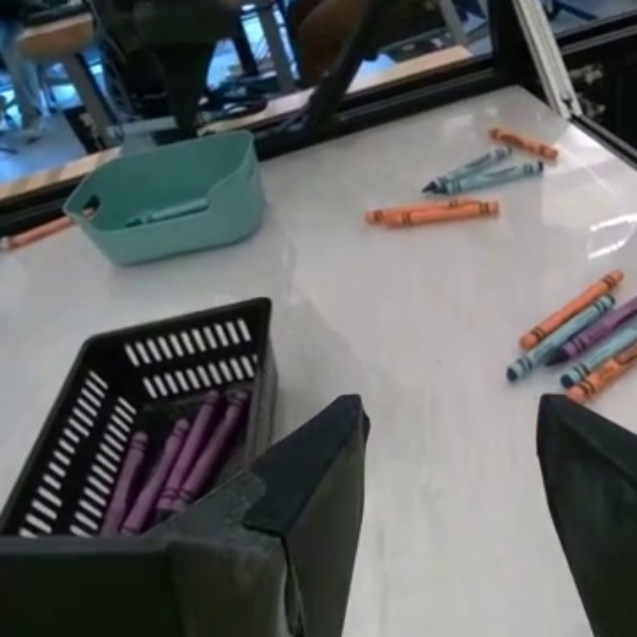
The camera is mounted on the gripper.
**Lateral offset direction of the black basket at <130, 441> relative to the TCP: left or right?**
left

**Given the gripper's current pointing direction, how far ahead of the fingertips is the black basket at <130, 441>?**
7.4 inches

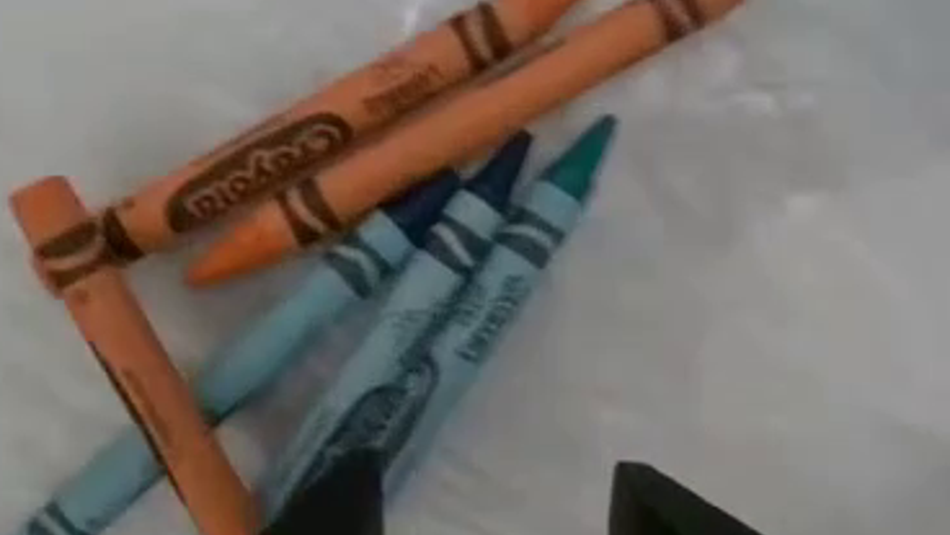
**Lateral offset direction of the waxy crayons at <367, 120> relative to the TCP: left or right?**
left

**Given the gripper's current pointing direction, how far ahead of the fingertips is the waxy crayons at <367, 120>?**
1.4 inches

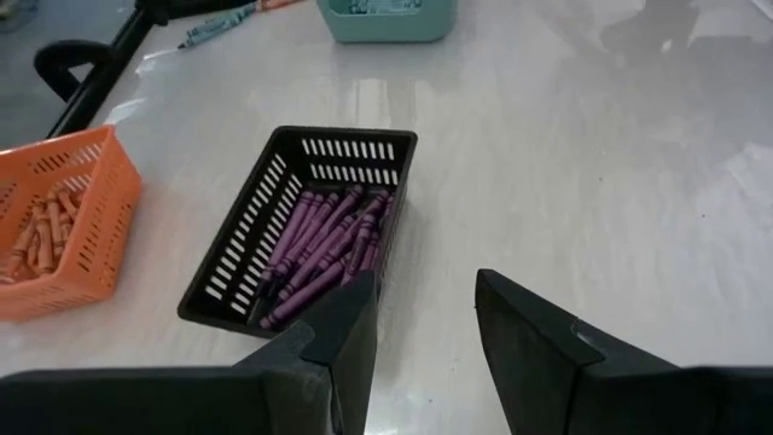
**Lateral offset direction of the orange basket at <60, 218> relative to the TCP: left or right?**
left

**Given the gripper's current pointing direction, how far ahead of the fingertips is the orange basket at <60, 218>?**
8.7 inches

